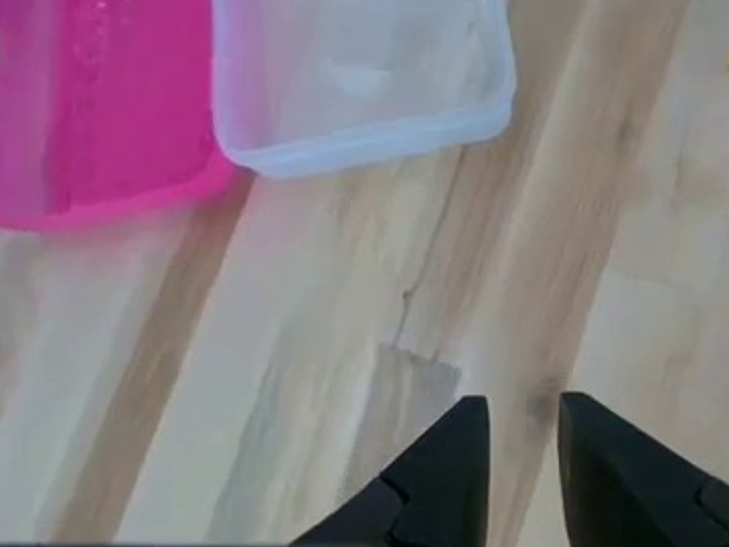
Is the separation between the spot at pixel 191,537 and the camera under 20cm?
No

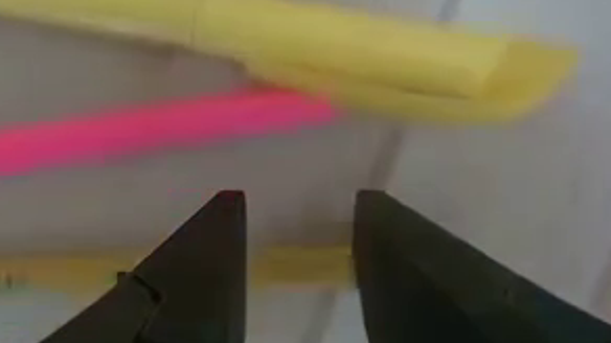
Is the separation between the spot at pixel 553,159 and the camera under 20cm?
Yes

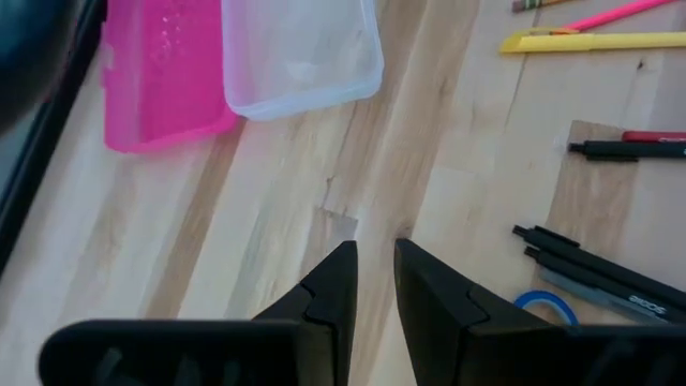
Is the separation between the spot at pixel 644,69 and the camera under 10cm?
No

